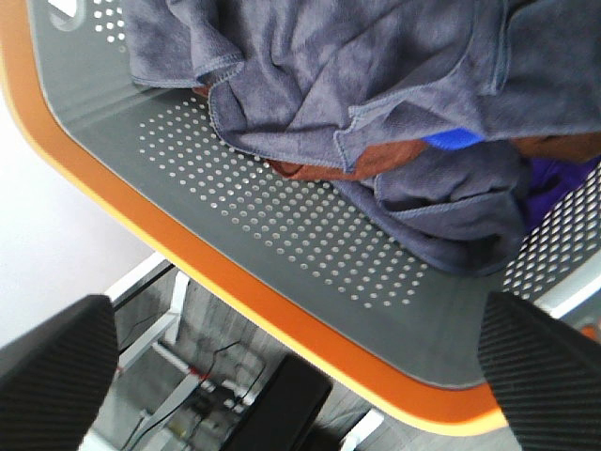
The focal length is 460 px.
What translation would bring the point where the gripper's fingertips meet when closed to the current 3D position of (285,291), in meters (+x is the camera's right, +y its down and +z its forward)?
(-0.009, 0.027, 0.192)

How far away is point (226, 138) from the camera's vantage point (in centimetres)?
39.2

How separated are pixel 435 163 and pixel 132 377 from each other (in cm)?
242.6

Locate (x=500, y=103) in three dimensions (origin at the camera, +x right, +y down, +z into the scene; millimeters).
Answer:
(120, -60, 277)

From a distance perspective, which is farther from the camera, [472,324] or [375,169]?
[375,169]

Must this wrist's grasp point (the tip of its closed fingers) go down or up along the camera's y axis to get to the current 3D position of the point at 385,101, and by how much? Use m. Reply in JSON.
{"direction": "up", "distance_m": 0.086}

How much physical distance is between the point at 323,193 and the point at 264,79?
0.106m

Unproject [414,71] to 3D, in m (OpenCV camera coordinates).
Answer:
(0.067, -0.077, 0.269)

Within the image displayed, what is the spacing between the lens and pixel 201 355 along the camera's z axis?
2.047 meters

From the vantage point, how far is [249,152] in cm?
37.9

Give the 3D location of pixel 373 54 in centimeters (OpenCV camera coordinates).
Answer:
(4.9, -9.8, 30.4)

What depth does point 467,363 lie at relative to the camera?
28.0 centimetres

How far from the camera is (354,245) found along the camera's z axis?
0.359 metres

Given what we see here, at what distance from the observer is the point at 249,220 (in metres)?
0.350

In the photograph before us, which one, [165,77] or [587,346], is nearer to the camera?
[587,346]

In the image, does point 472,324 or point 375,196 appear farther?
point 375,196

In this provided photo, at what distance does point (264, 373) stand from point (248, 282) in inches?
65.90

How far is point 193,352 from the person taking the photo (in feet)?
6.784

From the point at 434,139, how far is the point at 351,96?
6.4cm

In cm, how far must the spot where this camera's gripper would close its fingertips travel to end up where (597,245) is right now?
19.3

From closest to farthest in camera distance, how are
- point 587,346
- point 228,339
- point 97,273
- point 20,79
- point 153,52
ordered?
1. point 587,346
2. point 20,79
3. point 153,52
4. point 97,273
5. point 228,339

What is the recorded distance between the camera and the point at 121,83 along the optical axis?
385 millimetres

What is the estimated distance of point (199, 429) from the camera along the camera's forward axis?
2.175 meters

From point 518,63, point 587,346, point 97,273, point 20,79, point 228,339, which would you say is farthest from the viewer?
point 228,339

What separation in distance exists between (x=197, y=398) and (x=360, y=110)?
2.096m

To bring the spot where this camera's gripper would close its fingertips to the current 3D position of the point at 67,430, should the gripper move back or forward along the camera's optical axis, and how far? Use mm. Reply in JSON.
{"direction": "back", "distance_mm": 24}

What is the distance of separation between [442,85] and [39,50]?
0.270 meters
